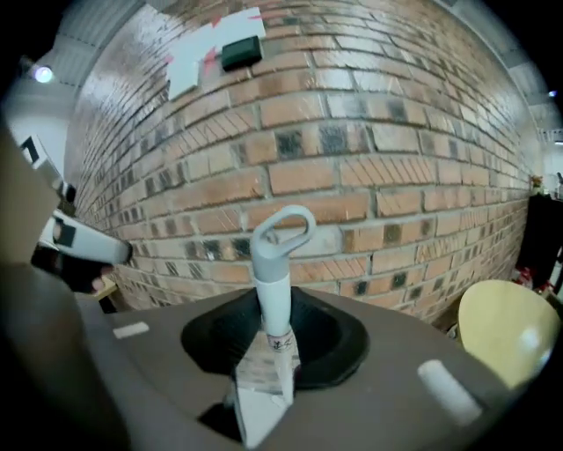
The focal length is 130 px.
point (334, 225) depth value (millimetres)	234
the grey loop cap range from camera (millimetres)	251
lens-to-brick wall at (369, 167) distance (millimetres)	201
